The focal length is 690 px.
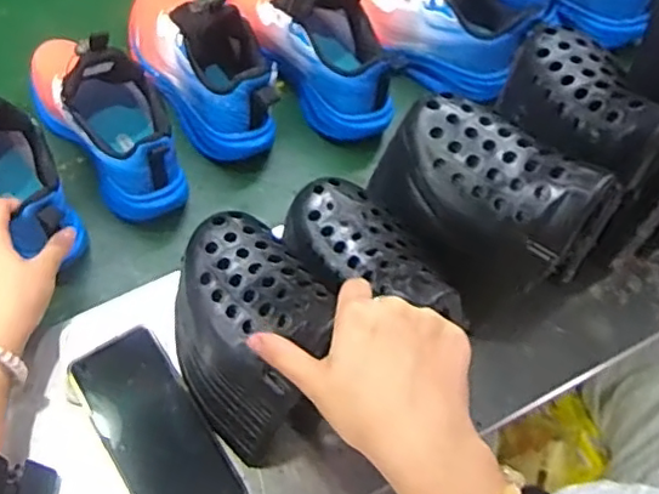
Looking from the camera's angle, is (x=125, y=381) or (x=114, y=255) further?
(x=114, y=255)

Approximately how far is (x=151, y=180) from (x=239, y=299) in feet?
0.63

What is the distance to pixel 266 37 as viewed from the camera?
0.72 metres

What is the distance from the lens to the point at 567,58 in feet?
1.88

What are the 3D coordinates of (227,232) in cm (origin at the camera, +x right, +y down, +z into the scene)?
(-7.4, -1.0, 49.1)

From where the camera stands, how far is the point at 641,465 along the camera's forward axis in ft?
2.53

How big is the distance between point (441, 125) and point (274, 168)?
0.22 m

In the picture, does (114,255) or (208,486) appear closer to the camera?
(208,486)

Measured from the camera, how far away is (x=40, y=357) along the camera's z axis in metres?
0.54

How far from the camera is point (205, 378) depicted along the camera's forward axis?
19.89 inches

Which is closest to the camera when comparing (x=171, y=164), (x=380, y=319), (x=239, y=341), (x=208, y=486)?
(x=380, y=319)

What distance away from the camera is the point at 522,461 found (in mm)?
812

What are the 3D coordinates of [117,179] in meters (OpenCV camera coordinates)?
(-0.193, -0.062, 0.602)

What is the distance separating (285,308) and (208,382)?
0.330 feet

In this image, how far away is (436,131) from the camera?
54.6 centimetres

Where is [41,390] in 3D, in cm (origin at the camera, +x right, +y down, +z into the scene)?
(-23.4, 11.8, 53.1)

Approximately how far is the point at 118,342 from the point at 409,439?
10.19 inches

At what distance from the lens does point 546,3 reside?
799 millimetres

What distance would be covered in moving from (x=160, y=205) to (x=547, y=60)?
0.34 meters

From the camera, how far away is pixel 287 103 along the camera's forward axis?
0.76m

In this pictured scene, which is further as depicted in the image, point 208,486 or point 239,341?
point 208,486

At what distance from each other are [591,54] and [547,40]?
33 mm

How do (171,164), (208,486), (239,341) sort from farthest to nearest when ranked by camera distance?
(171,164)
(208,486)
(239,341)
